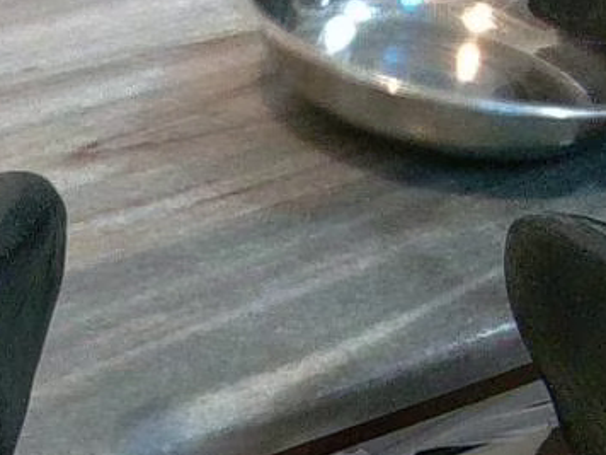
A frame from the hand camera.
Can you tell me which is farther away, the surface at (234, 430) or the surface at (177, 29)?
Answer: The surface at (177, 29).
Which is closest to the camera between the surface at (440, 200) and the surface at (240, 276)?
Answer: The surface at (240, 276).
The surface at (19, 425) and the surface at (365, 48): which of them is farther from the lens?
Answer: The surface at (365, 48).
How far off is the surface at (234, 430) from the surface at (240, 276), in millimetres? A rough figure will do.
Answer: 45 mm.
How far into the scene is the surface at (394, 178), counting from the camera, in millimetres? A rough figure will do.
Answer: 221 mm.
